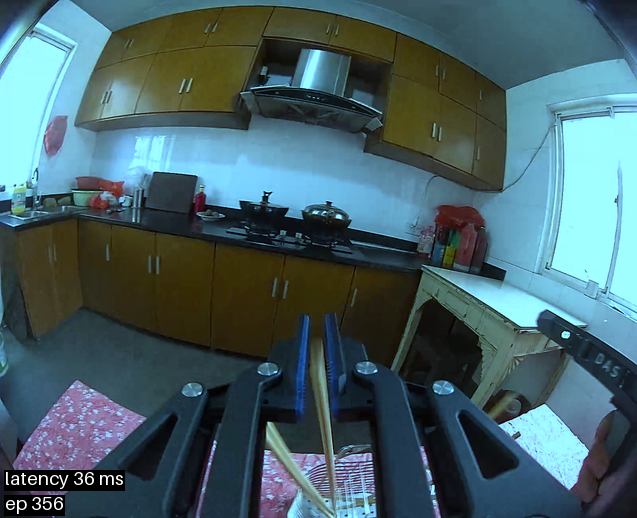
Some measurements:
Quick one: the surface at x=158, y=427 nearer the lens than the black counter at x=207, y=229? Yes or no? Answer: yes
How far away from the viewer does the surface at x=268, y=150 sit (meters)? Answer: about 1.61 metres
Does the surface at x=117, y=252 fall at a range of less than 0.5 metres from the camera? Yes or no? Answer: no
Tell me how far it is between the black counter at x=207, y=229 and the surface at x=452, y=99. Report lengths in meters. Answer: about 1.85 metres
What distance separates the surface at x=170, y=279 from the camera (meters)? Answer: about 1.20 metres
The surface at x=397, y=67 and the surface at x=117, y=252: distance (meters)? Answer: about 2.14 metres
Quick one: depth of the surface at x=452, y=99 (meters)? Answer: about 1.28 metres
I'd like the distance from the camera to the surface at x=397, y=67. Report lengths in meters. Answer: about 1.20 metres
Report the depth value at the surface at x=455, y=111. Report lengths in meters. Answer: about 1.30 metres
